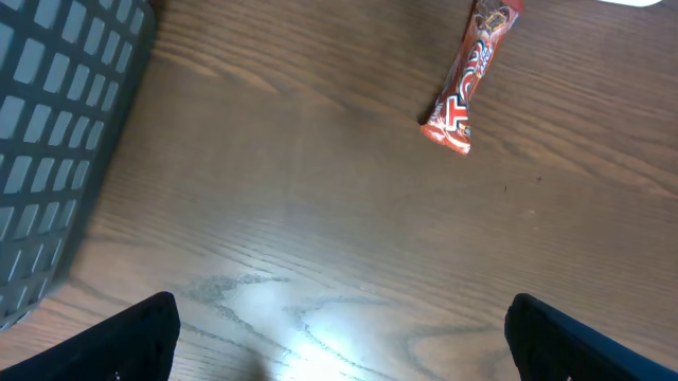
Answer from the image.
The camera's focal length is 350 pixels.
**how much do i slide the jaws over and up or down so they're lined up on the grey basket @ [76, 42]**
Move 185 mm left and 61 mm up to align with the grey basket.

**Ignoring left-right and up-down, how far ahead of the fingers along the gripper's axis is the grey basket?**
188 mm along the approach axis.

